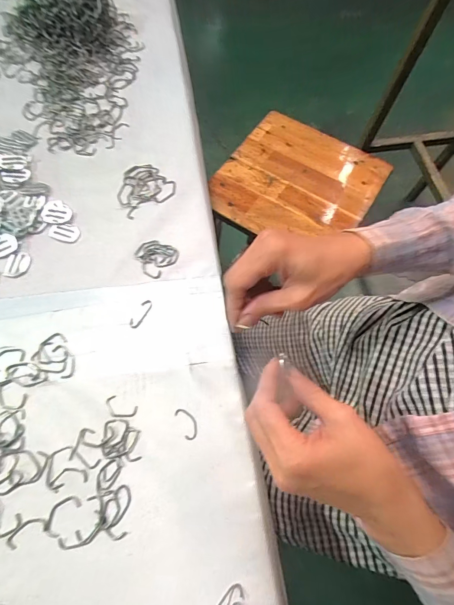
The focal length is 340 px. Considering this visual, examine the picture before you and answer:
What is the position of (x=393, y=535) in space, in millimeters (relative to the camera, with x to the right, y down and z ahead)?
(109, 153, 222)

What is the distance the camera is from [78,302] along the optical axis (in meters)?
0.388

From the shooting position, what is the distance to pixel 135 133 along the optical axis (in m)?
0.491

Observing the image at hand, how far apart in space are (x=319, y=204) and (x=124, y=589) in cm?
62.1

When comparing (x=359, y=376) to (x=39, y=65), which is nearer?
(x=359, y=376)

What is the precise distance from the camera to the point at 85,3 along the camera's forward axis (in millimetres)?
526

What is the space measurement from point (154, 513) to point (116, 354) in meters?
0.158

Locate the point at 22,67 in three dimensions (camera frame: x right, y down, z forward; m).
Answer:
(-0.321, -0.370, 0.534)

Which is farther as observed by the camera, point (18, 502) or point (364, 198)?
point (364, 198)

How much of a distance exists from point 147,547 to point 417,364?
0.311m

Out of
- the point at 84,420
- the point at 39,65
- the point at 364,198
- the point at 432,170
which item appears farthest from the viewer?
the point at 432,170

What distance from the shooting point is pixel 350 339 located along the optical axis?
432 millimetres

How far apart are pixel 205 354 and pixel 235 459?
0.109 metres

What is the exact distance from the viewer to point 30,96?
0.507 meters

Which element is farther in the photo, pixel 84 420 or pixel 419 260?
pixel 84 420

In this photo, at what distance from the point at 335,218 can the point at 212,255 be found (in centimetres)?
32.5

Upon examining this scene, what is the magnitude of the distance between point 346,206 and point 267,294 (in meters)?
0.452

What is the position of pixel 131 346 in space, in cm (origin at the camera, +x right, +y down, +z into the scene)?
(-10.5, 4.9, 37.2)

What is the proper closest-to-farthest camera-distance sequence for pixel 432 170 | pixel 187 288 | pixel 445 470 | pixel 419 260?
pixel 445 470 → pixel 419 260 → pixel 187 288 → pixel 432 170

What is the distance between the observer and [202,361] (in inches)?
14.46

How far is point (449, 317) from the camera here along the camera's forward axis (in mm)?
338

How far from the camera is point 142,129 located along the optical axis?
49.6 cm

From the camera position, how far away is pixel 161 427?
1.109ft
